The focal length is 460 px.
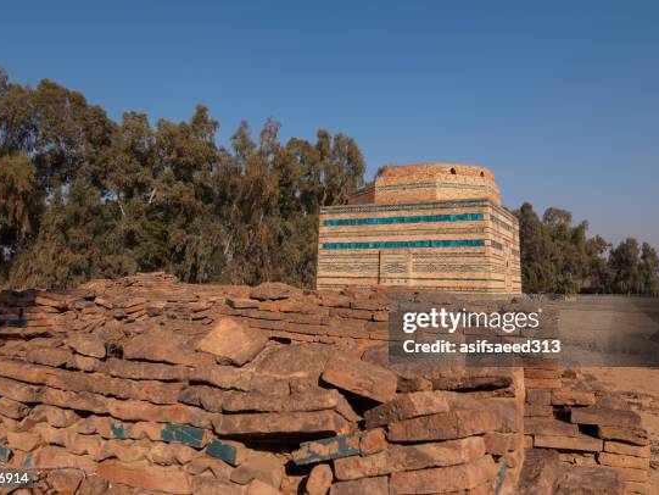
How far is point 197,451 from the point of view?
12.2 feet

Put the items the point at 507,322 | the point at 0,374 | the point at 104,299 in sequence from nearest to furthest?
the point at 0,374
the point at 507,322
the point at 104,299

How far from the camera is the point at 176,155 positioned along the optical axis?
25.3 m

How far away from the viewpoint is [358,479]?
3.24 m

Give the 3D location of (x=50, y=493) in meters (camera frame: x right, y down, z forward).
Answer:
(-2.22, 1.95, 3.65)

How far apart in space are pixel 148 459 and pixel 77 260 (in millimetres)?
21228

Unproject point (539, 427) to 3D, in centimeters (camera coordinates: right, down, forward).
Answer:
(233, 200, 519)

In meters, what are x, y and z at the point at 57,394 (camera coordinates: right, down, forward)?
(-2.50, 1.35, 4.23)

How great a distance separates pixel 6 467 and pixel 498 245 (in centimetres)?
2062

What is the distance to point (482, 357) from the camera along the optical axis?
521 cm

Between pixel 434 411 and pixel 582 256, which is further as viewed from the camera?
pixel 582 256

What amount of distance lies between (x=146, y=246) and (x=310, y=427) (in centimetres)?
2312

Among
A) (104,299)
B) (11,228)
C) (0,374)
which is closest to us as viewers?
(0,374)

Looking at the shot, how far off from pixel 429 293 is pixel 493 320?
1.12 m

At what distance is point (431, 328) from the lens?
5.95m

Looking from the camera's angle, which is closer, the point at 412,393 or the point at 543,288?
the point at 412,393

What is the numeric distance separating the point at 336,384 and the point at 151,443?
64.2 inches

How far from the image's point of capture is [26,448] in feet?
13.5

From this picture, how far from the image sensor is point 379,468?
10.7 ft

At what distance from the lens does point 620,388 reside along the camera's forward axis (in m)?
10.7

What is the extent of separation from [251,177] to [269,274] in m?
5.87

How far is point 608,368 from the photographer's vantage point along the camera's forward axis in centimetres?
1255
